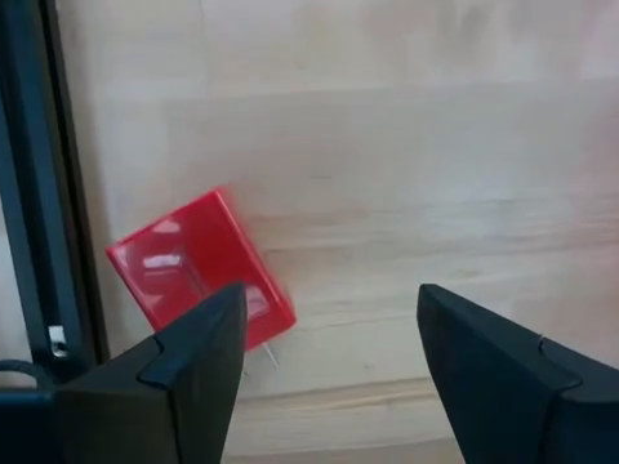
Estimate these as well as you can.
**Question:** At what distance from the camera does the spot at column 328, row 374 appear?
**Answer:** It's 18.8 cm away.

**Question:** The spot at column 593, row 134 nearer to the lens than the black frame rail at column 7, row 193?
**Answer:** no

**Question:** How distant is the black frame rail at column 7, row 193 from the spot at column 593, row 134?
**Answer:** About 24.6 cm, straight-line.

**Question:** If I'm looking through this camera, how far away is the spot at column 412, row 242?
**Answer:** Maybe 18.7 cm.

